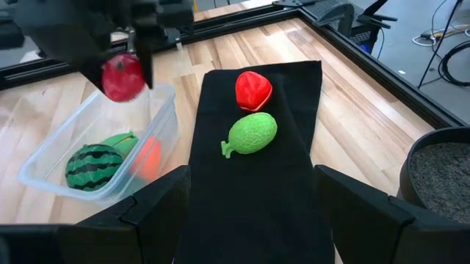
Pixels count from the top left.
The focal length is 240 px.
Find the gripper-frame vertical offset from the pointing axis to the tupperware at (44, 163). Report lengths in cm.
down: 6.9
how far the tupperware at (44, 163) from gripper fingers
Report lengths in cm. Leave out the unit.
27.4
